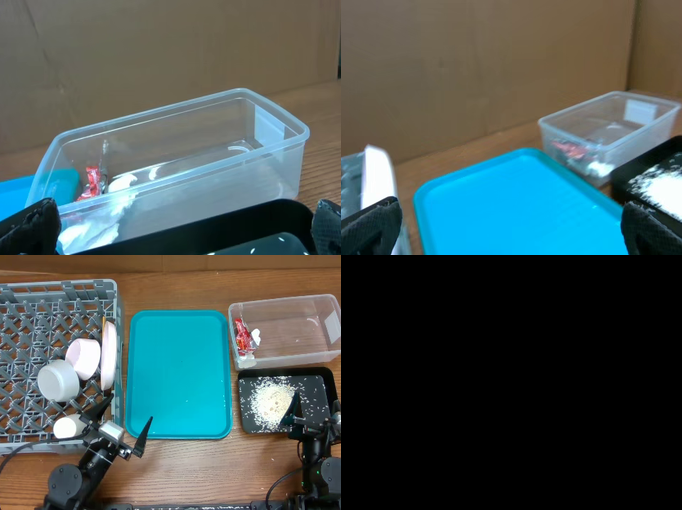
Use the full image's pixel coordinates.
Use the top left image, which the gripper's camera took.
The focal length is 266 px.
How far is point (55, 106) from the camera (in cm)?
58.2
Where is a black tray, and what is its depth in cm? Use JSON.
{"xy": [253, 231], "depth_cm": 28.7}
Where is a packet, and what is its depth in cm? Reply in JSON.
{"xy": [93, 183], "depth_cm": 37.2}
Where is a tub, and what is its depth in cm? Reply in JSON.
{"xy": [187, 158], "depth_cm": 46.1}
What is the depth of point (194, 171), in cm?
26.6
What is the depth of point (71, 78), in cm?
56.4
